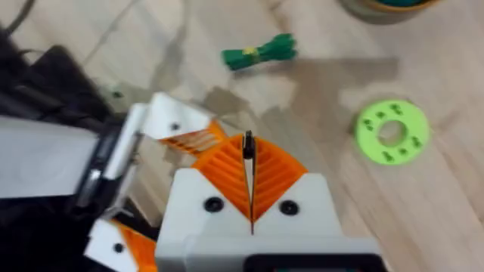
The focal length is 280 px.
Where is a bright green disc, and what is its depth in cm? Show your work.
Pixel: (387, 110)
Edges: (392, 100), (392, 164)
Size in pixels = 164 − 100 = 64 px
Actual size ≈ 8.5 cm
Depth = focal length × actual size / size in pixels = 280 × 8.5 / 64 = 37.2 cm
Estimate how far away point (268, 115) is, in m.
0.40
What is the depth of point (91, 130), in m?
0.25
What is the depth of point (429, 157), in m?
0.38
